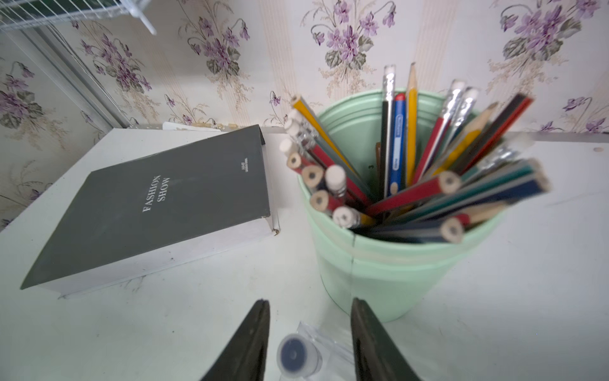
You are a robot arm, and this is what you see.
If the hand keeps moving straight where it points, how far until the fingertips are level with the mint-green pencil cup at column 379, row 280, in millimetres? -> 10 mm.
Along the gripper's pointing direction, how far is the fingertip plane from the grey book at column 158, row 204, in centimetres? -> 16.4 cm ahead.
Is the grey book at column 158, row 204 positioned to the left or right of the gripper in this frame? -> Left, that's it.
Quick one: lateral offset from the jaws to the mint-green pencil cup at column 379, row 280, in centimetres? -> My estimate is 3.4 cm to the right.
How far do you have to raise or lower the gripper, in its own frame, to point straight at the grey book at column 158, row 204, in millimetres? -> Move the gripper 45 mm down.
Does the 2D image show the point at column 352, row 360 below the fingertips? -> Yes.
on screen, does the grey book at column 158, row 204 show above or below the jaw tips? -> In the frame, the grey book at column 158, row 204 is above the jaw tips.
